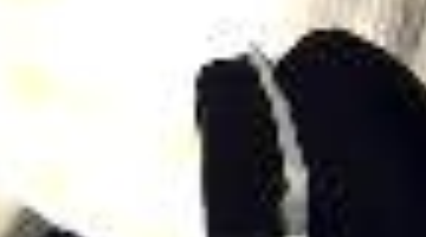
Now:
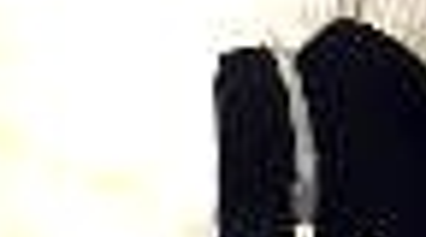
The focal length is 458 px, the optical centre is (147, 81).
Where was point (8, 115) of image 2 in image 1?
[36, 53]
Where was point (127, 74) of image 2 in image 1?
[165, 14]
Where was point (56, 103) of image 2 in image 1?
[87, 42]
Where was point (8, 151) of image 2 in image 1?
[37, 90]
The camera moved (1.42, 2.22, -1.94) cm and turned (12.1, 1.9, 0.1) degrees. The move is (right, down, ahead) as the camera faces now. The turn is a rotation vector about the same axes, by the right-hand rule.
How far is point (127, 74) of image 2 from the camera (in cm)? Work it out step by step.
Same point in image 1: (165, 14)
Lens distortion: small
Without the rotation = (165, 14) rotated by (-12.1, -1.9, -0.1) degrees = (150, 111)
Shift in y = 111 - 74 = 37 px
Pixels from centre = 111 - 81 = 30 px
Depth = (focal length × move down - pixels from centre × move ahead) / shift = (458 × 2.22 - 30 × (-1.94)) / 37 = (1016.76 - (-58.2)) / 37 = 1074.96 / 37 = 29.1 cm
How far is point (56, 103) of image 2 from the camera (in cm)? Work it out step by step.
Same point in image 1: (87, 42)
Lens distortion: small
Without the rotation = (87, 42) rotated by (-12.1, -1.9, -0.1) degrees = (71, 139)
Shift in y = 139 - 103 = 36 px
Pixels from centre = 139 - 81 = 58 px
Depth = (focal length × move down - pixels from centre × move ahead) / shift = (458 × 2.22 - 58 × (-1.94)) / 36 = (1016.76 - (-112.52)) / 36 = 1129.28 / 36 = 31.4 cm
